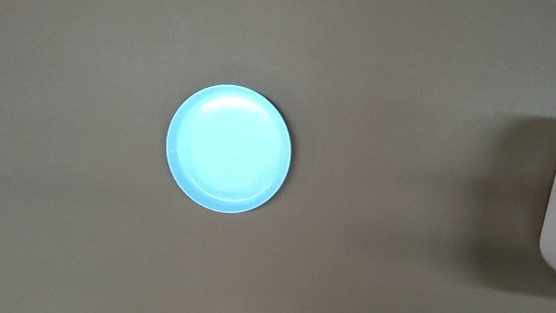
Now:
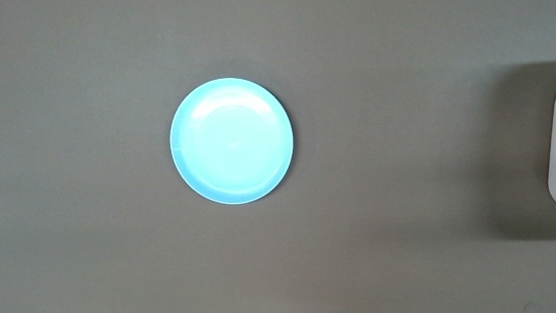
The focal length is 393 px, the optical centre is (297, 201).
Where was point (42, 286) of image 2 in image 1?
[19, 263]
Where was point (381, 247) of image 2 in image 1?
[364, 276]
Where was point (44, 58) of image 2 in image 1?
[50, 34]
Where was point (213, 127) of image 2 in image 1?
[212, 132]
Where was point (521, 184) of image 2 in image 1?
[512, 234]
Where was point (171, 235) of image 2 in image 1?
[155, 232]
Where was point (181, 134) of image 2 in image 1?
[179, 134]
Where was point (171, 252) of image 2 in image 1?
[153, 249]
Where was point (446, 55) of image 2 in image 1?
[458, 94]
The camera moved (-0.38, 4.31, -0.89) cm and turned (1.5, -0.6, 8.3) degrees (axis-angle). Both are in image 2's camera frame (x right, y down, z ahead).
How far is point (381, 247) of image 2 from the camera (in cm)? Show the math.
Match in image 1: (364, 276)
Lens distortion: small
Without the rotation = (364, 276) rotated by (-1.5, 0.6, -8.3) degrees = (380, 276)
Shift in y = 276 − 247 = 29 px
Pixels from centre = 276 − 201 = 75 px
Depth = (focal length × move down − pixels from centre × move ahead) / shift = (393 × 4.31 − 75 × (-0.89)) / 29 = (1693.83 − (-66.75)) / 29 = 1760.58 / 29 = 60.7 cm
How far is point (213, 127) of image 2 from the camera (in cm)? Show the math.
Match in image 1: (212, 132)
Lens distortion: small
Without the rotation = (212, 132) rotated by (-1.5, 0.6, -8.3) degrees = (208, 155)
Shift in y = 155 − 127 = 28 px
Pixels from centre = 155 − 201 = -46 px
Depth = (focal length × move down − pixels from centre × move ahead) / shift = (393 × 4.31 − (-46) × (-0.89)) / 28 = (1693.83 − 40.94) / 28 = 1652.89 / 28 = 59.0 cm
